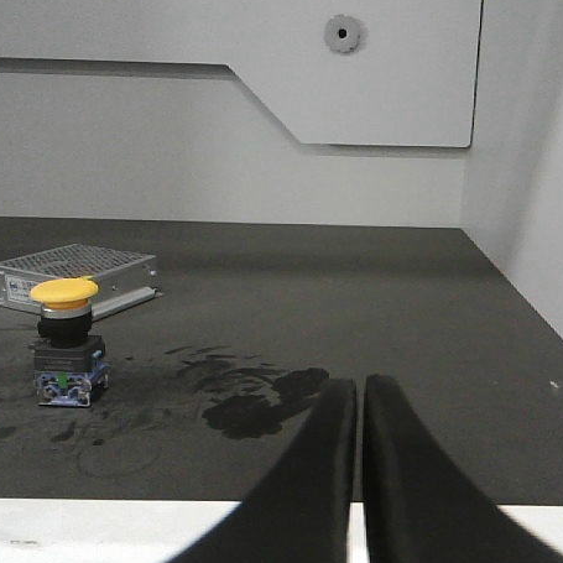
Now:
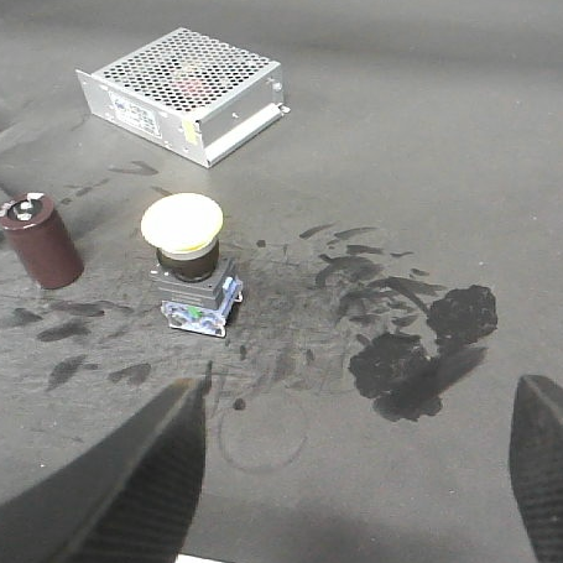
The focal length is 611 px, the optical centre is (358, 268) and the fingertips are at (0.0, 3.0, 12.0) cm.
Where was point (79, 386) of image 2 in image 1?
out of view
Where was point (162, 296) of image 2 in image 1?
[35, 370]
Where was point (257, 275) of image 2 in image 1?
[124, 374]
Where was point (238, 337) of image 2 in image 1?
[102, 406]
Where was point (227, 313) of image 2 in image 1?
[94, 383]
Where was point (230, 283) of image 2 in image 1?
[99, 357]
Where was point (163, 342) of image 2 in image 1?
[31, 414]
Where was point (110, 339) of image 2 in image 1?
out of view
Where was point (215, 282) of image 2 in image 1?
[86, 347]
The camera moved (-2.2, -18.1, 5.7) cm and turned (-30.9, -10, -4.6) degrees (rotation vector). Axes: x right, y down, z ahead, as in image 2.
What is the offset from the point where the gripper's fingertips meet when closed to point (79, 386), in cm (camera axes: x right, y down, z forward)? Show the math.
Same point in image 1: out of view, so can't triangulate
Estimated depth ≈ 32.1 cm
Right of the camera ≈ -14.5 cm
Down from the camera ≈ 6.1 cm
From the fingertips = (right, down, depth) - fingertips = (-14.5, 6.1, 32.1) - (0.0, 3.0, 12.0) = (-14.5, 3.1, 20.1) cm
Would the fingertips close on that exact spot? no
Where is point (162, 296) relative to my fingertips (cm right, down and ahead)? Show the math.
Same point in image 1: (35, 370)
Lens distortion: small
With the camera's turn undone = (35, 370) rotated by (30.9, 10, 4.6) degrees = (153, 10)
Shift in y = 10 - 296 = -286 px
Pixels from centre = 10 - 268 = -258 px
Depth = (focal length * move down - pixels from centre * move ahead) / shift = (611 * (-18.1) - (-258) * 5.7) / (-286) = (-11059.1 - (-1470.6)) / (-286) = -9588.5 / (-286) = 33.5 cm
Right of the camera = (x - centre x) * depth / focal length = (162 - 358) * 33.5 / 611 = -10.7 cm
Down from the camera = (y - centre y) * depth / focal length = (296 - 268) * 33.5 / 611 = 1.5 cm
From the fingertips = (right, down, depth) - fingertips = (-10.7, 1.5, 33.5) - (0.0, 3.0, 12.0) = (-10.7, -1.5, 21.5) cm
Would the fingertips close on that exact spot? no
